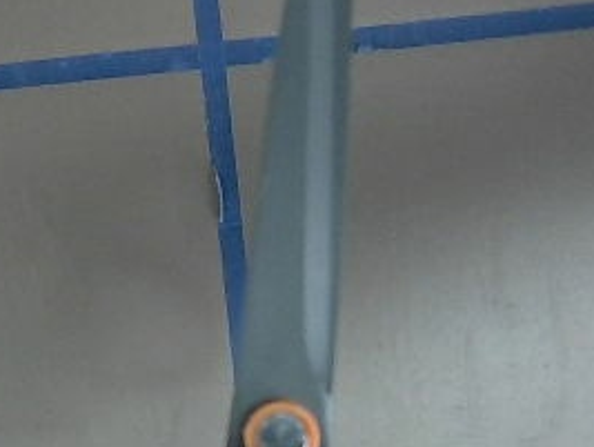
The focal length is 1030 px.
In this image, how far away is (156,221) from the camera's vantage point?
409 millimetres

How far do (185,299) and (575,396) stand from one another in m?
0.166

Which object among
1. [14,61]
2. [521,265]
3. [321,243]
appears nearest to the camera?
[321,243]

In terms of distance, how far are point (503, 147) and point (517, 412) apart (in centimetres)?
10.8

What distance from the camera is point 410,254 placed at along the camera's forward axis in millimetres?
423

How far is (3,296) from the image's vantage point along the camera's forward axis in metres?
0.401

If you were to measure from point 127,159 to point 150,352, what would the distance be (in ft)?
0.256

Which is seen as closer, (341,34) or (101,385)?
(341,34)

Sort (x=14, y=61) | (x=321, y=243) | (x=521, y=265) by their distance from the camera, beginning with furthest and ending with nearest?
(x=521, y=265) > (x=14, y=61) > (x=321, y=243)

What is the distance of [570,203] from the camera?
432 millimetres

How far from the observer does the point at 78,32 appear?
403 mm

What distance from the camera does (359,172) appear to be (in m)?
0.419

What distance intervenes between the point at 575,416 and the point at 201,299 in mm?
163

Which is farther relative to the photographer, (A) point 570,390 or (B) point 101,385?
(A) point 570,390

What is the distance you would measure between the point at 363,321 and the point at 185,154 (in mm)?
98

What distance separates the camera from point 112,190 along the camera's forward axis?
15.99 inches

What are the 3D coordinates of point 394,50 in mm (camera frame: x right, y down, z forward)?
(38, -68, 420)

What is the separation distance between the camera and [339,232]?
16.0 cm

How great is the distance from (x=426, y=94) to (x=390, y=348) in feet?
0.336

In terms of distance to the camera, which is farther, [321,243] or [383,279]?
[383,279]

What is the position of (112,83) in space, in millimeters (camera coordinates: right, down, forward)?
(-73, -55, 405)

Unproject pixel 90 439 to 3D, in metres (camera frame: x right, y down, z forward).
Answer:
(-0.084, 0.087, 0.407)

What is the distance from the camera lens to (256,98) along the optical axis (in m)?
0.414
